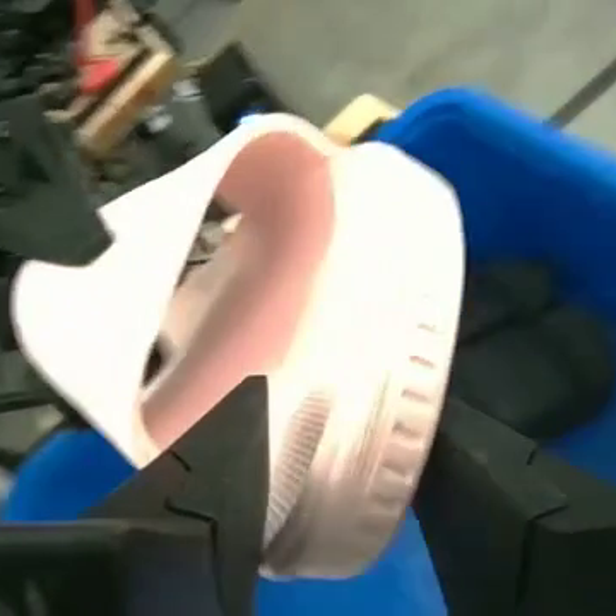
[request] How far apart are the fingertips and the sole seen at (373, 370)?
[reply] Around 0.022 m to the sole seen at (373, 370).
